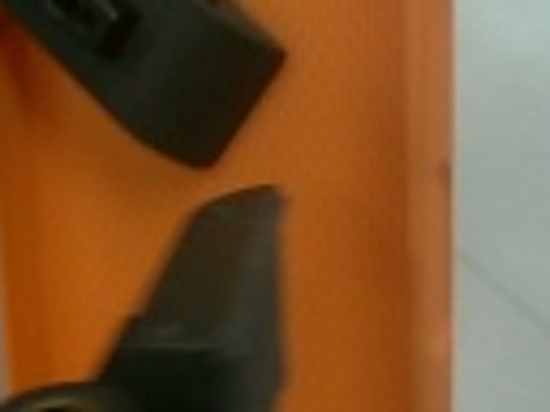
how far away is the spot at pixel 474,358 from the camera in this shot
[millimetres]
Around 256 millimetres.
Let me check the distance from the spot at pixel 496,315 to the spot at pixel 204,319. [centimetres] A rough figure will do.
Roughly 20 centimetres in a straight line.
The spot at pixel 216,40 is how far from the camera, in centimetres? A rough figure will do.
Somewhere near 14 centimetres.
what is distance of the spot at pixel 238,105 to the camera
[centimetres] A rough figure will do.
It's about 14 centimetres away.
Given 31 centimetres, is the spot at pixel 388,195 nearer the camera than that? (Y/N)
Y
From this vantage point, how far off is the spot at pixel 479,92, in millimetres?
About 317 millimetres.
